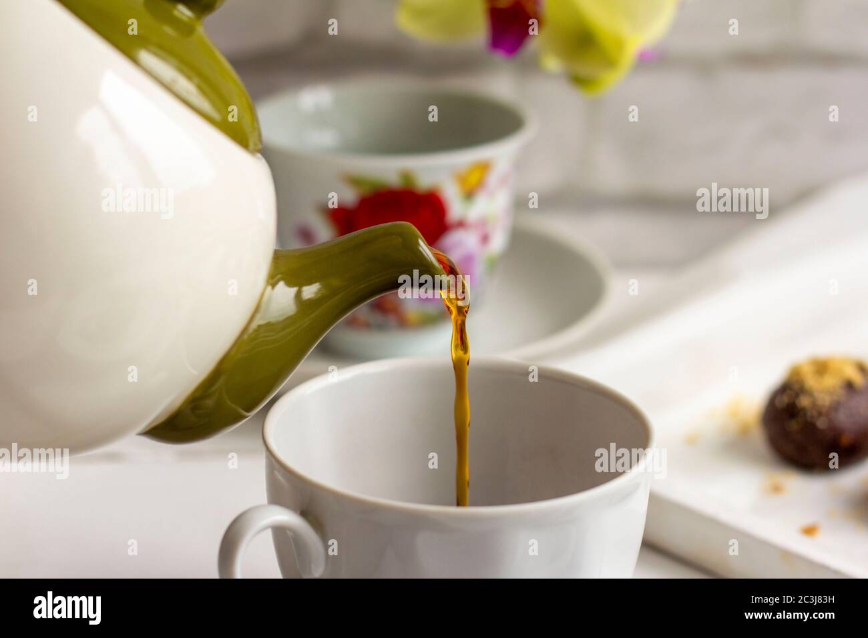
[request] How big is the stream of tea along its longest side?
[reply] I'd put the stream of tea at 5.9 cm.
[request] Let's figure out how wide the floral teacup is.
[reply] I'd say 9.0 cm.
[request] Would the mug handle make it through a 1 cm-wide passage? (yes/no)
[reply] No
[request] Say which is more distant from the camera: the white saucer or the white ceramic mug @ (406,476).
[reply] The white saucer.
